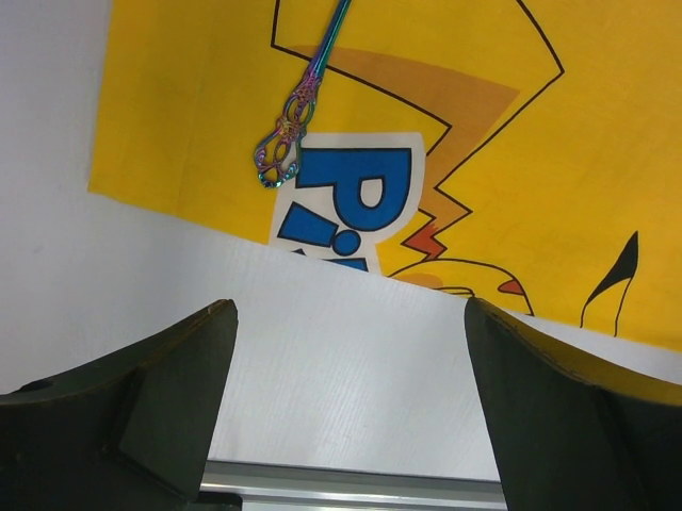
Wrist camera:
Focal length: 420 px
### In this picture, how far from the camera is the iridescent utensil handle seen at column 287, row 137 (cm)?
22.3

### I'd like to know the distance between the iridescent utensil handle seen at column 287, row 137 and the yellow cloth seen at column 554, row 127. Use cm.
15.3

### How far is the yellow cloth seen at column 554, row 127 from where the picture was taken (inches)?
9.4

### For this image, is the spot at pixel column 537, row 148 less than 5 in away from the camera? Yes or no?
no

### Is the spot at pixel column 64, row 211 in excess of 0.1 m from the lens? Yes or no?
yes

